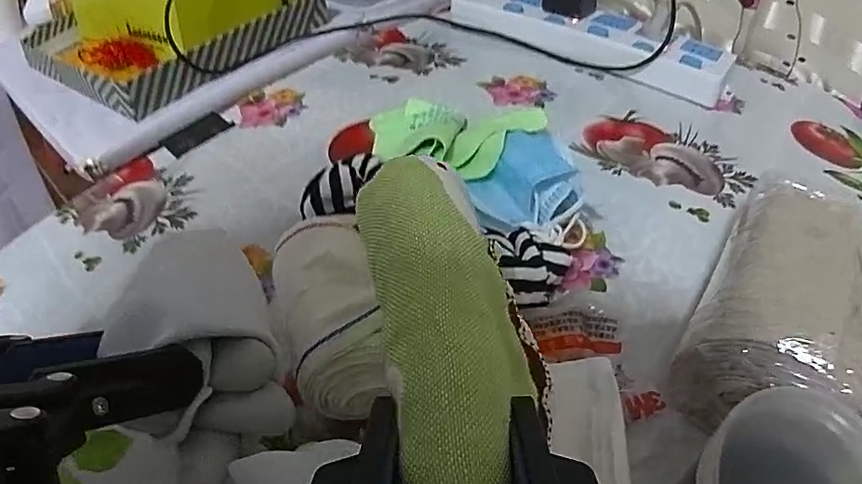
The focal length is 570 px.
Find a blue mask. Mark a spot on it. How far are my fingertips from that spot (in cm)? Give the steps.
Where the fingertips would meet: at (451, 429), depth ≈ 12.9 cm
Blue mask: at (530, 187), depth ≈ 26.7 cm
Ahead = object depth − fingertip depth = 26.7 − 12.9 = 13.8 cm
Right of the fingertips ≈ 3.9 cm
Down from the fingertips ≈ -7.6 cm
Distance = √(ahead² + right² + down²) = √(13.8² + 3.9² + (-7.6)²) = 16.2 cm
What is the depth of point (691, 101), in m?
0.41
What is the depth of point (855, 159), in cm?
36.9
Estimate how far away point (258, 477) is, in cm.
16.4
